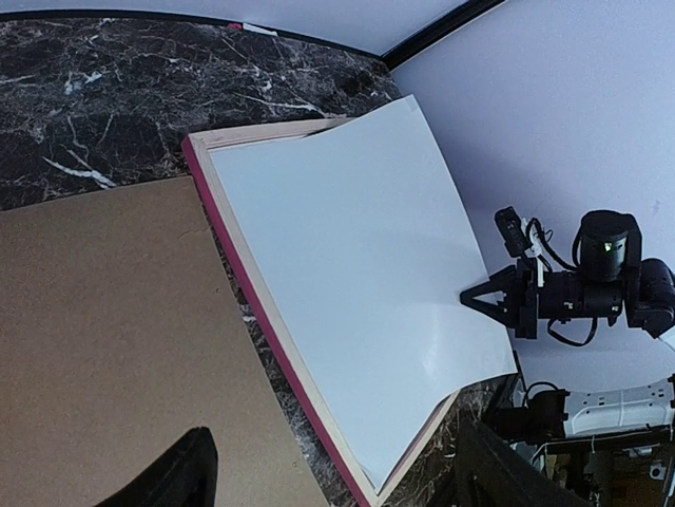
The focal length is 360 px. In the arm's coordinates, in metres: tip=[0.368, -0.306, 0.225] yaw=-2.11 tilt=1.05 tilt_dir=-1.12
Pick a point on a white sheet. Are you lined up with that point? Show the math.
White sheet: pixel (350, 213)
Going straight down, the gripper lands at: (146, 408)
Error right in the picture ≈ 0.217 m
Error up in the picture ≈ 0.236 m
Picture right, in the arm's axes = (cos(yaw), sin(yaw)) = (cos(-2.11), sin(-2.11)) = (-0.513, -0.858)
Picture up, in the arm's axes = (-sin(yaw), cos(yaw)) = (0.858, -0.513)
Move = error right × picture right + error up × picture up = 0.217 × (-0.513, -0.858) + 0.236 × (0.858, -0.513) = (0.091, -0.307) m
Target = tip + move = (0.368, -0.306) + (0.091, -0.307) = (0.459, -0.613) m
Distance to move = √(0.091² + (-0.307)²) = 0.320 m
Lined up (within 0.02 m)? 0.320 ≥ 0.02, so no
